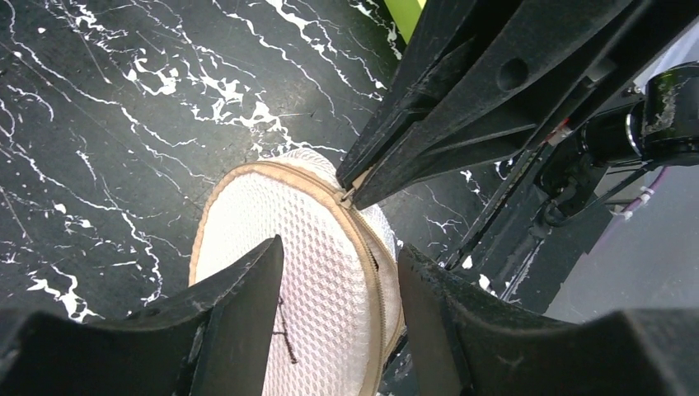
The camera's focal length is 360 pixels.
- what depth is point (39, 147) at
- approx. 28.3 cm
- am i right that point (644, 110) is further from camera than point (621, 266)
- nope
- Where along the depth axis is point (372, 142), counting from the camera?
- approx. 14.2 cm
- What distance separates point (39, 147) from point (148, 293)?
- approx. 14.6 cm
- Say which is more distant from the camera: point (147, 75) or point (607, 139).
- point (607, 139)
